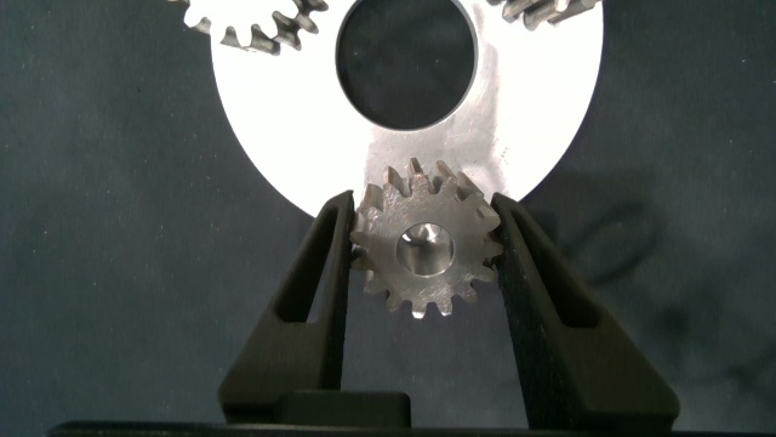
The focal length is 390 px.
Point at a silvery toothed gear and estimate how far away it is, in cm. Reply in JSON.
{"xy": [427, 219], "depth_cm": 10.4}
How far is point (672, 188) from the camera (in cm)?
16.3
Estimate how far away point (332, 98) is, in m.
0.144
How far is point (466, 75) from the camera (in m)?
0.147
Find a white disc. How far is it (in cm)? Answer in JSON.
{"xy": [321, 152], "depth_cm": 14.9}
